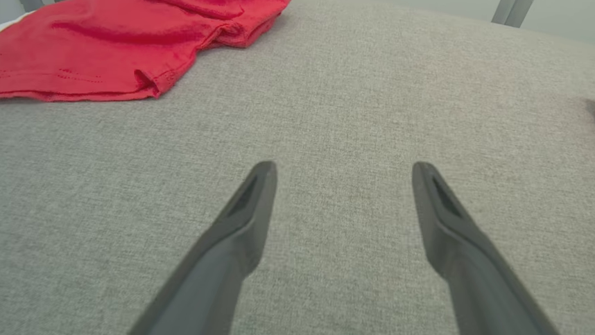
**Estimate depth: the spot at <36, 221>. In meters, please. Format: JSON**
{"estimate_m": 0.181}

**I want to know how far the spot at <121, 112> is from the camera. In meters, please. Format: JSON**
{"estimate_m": 0.231}

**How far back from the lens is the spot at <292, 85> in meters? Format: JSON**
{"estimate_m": 0.257}

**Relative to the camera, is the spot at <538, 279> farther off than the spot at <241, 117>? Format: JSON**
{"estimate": false}

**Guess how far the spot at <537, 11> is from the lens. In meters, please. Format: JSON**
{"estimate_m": 0.645}

